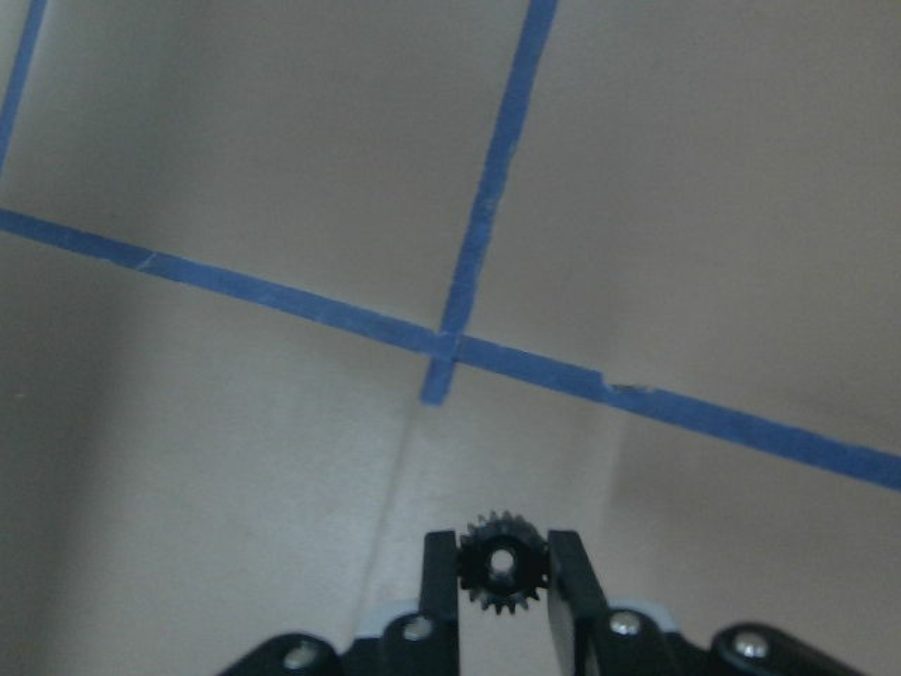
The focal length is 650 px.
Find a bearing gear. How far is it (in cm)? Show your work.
Pixel: (501, 549)
Edges: (503, 511), (503, 606)
Apparent size = 606 - 511 = 95 px
Physical size ≈ 2.0 cm
Distance = focal length * physical size / apparent size = 650 * 2.0 / 95 = 13.7 cm
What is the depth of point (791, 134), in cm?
20.3
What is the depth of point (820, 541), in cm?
19.3
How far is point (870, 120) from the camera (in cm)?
19.7
